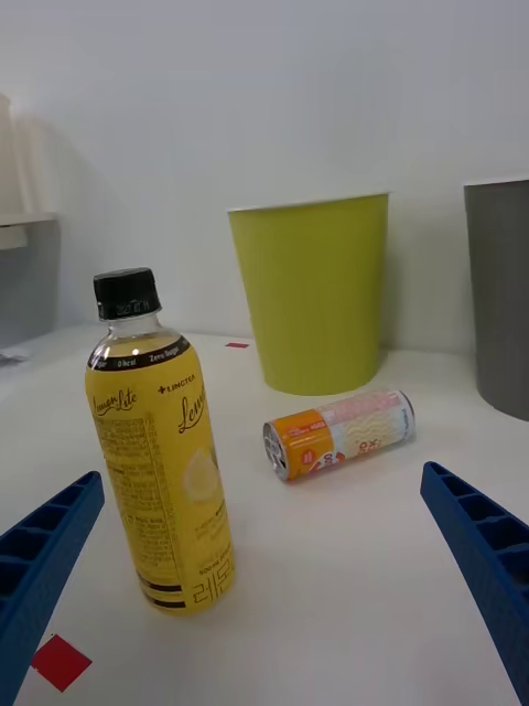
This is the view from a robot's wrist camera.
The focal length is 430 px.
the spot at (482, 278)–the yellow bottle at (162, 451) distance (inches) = 14
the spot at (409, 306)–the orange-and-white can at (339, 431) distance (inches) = 13
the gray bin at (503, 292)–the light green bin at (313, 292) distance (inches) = 7
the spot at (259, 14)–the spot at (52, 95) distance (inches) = 20
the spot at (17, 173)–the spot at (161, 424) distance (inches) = 39
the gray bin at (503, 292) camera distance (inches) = 16
